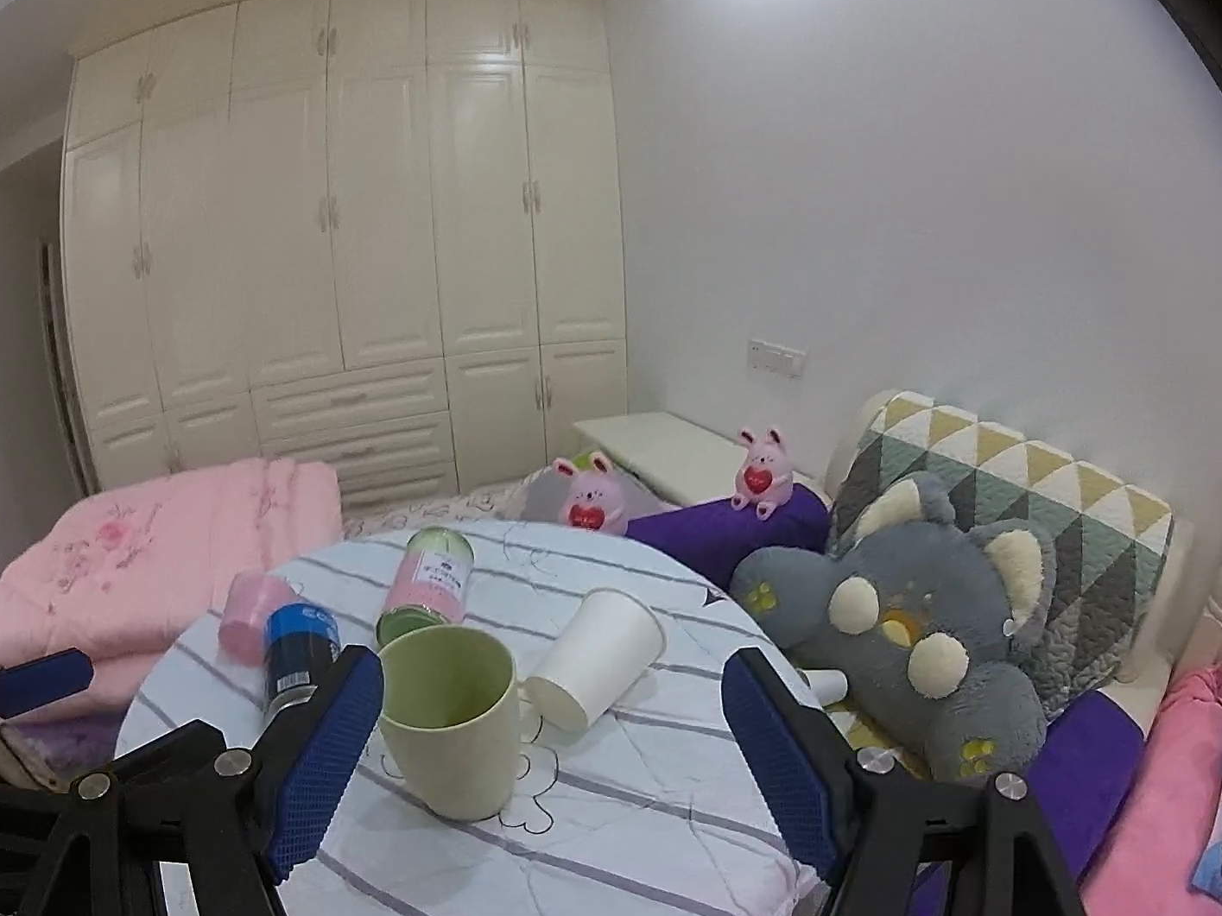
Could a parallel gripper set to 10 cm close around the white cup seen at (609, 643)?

Yes.

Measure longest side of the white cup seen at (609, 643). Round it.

About 10 cm.

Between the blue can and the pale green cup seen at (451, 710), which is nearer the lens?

The pale green cup.

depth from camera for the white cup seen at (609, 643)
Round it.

About 34 cm.

